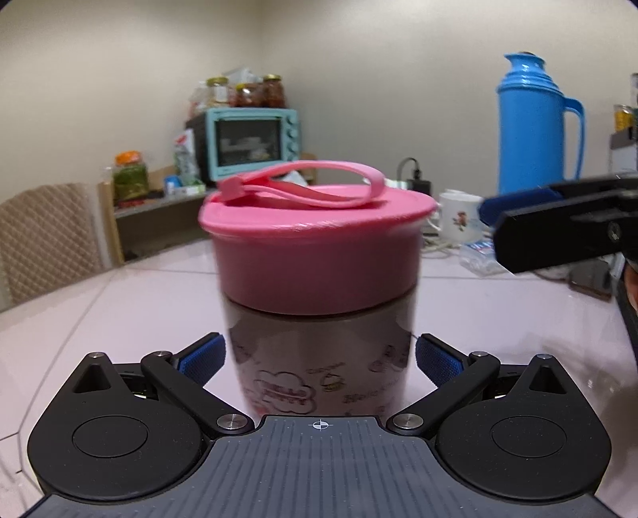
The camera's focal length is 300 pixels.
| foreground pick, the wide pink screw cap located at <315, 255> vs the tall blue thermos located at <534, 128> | wide pink screw cap |
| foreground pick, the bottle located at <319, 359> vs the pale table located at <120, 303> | bottle |
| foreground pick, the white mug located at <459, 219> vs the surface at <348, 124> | white mug located at <459, 219> |
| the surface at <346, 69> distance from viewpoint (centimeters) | 102.8 |
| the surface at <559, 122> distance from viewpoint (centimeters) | 31.4 |
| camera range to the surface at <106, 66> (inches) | 31.0 |
